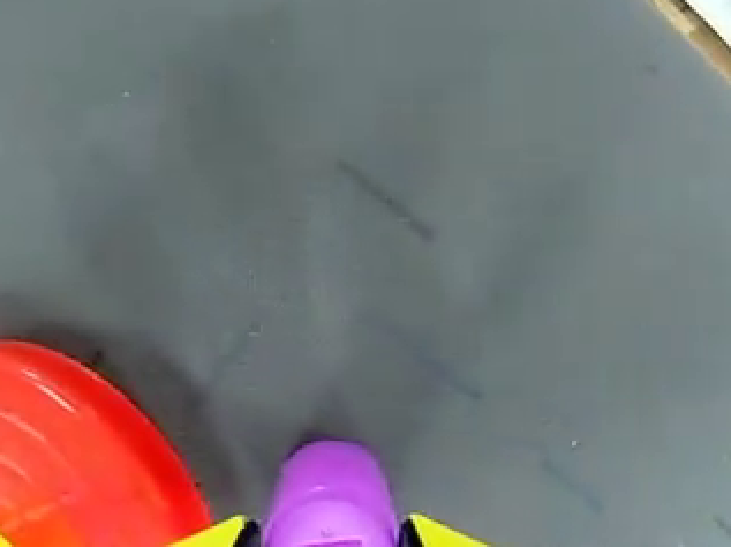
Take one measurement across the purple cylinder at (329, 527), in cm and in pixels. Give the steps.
Actual size ≈ 2.9 cm
Edge pixels: (266, 521), (397, 534)
Size in pixels = √((397 − 266)² + (534 − 521)²) = 132 px
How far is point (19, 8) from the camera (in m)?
0.151
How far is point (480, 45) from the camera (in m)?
0.159
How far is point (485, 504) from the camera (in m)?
0.160
